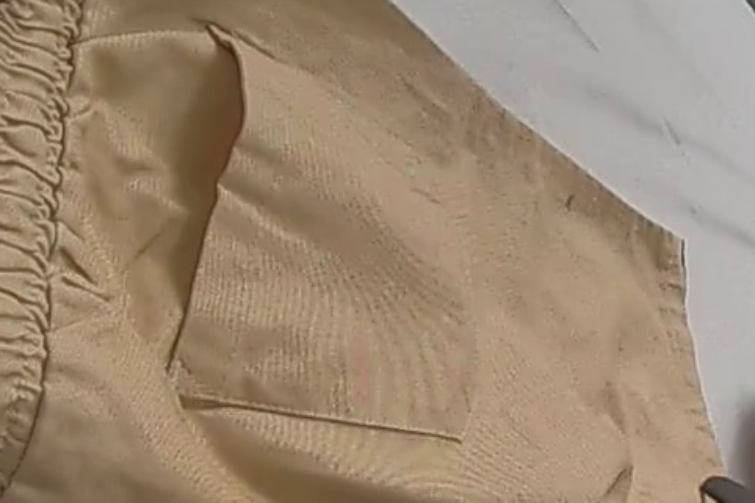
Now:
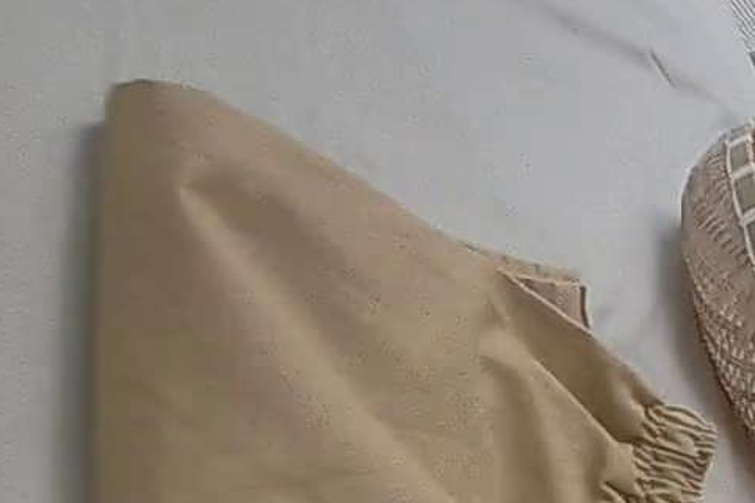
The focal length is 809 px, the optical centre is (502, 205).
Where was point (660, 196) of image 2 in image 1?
[749, 380]
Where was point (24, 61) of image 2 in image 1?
hidden
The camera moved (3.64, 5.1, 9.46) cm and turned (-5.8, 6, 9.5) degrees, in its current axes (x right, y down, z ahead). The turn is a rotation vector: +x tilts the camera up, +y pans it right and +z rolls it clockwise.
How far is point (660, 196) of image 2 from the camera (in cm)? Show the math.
Same point in image 1: (749, 380)
Lens distortion: too large to triangulate
Estimated depth ≈ 57.4 cm
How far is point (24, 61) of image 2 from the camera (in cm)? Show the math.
Same point in image 1: hidden, so can't triangulate
Estimated depth ≈ 20.2 cm
